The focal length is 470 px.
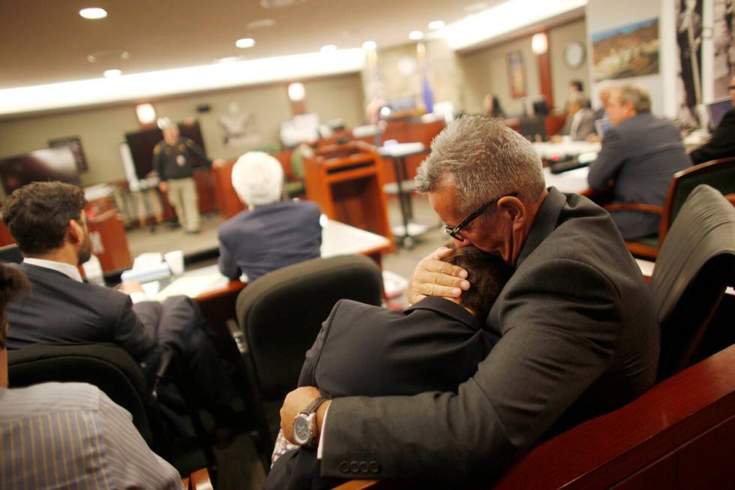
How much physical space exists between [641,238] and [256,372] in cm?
226

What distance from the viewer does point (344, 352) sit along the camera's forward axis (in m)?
0.88

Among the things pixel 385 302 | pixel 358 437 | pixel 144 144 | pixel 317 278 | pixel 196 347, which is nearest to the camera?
pixel 358 437

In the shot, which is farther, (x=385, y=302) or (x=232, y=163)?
(x=232, y=163)

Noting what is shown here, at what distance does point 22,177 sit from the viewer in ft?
24.5

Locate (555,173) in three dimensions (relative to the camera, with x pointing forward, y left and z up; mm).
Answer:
(3350, -1343, 509)

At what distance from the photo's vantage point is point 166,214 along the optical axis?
917 cm

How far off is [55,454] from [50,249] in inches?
44.6

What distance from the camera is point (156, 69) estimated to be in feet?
25.9

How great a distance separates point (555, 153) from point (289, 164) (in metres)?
4.89

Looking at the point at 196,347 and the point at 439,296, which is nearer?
the point at 439,296

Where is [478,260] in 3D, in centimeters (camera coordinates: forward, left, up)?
(101, -24, -3)

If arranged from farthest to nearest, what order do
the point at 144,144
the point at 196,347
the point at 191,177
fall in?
the point at 144,144, the point at 191,177, the point at 196,347

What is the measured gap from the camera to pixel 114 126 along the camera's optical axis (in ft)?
30.5

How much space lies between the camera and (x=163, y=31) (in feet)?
16.4

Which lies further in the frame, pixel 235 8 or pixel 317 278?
pixel 235 8

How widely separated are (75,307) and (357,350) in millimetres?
1134

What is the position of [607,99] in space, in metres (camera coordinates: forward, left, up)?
(3.04, -1.56, 0.94)

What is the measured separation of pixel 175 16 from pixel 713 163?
448 centimetres

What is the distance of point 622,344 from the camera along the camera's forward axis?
825 millimetres

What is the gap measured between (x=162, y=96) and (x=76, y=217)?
8.54m

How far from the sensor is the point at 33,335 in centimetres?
144

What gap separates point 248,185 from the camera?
2.33 m
